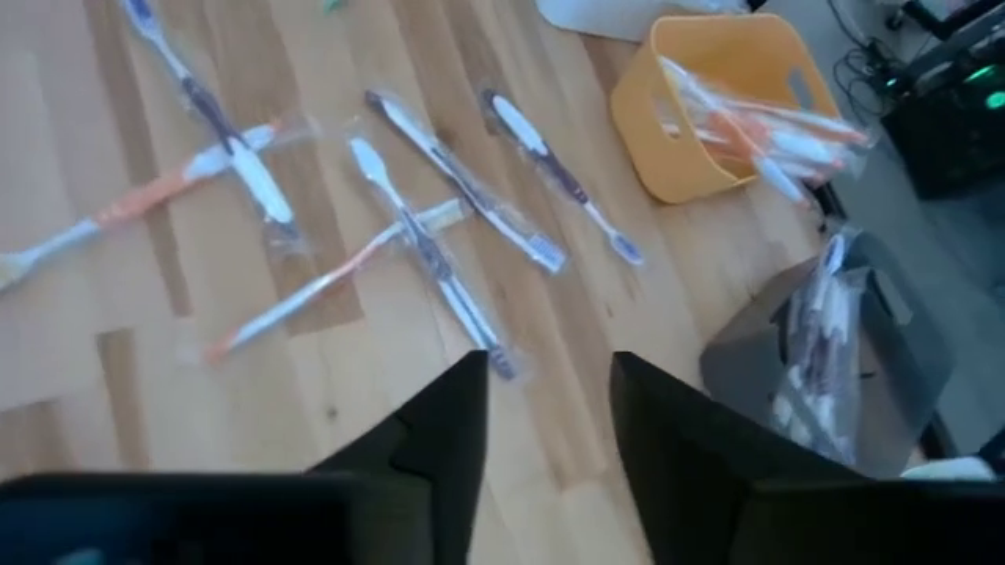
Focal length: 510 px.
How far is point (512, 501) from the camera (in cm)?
32.0
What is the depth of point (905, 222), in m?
2.251
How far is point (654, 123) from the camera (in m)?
0.405
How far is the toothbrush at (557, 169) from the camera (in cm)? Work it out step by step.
Actual size ~ 18.8 cm
Endpoints: (485, 90), (643, 265)
Size in pixels = sqrt((643 - 485)**2 + (265 - 90)**2) = 236 px
Depth = focal length * actual size / size in pixels = 510 * 18.8 / 236 = 40.6 cm
